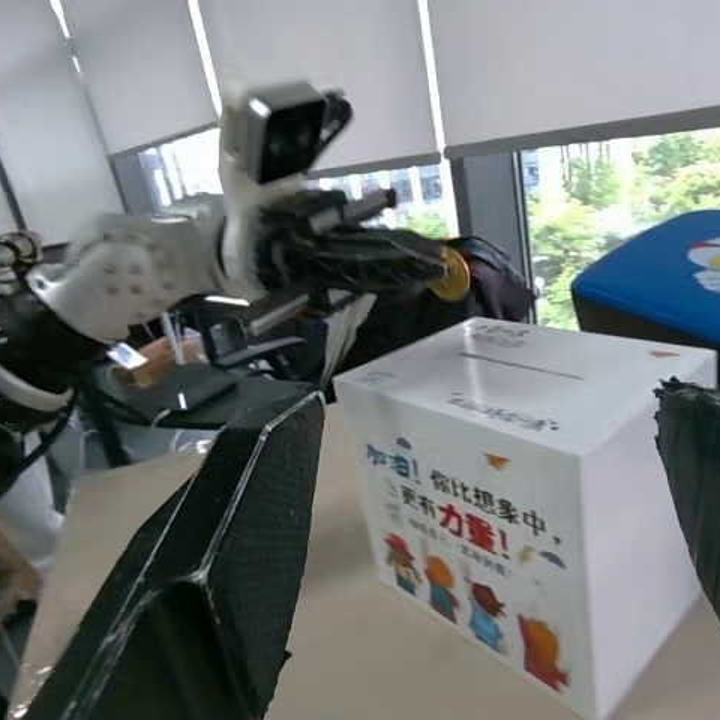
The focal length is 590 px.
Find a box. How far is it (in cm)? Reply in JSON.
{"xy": [521, 513], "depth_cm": 25.5}
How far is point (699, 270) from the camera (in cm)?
45.7
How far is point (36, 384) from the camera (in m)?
0.325
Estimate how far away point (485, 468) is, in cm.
26.3
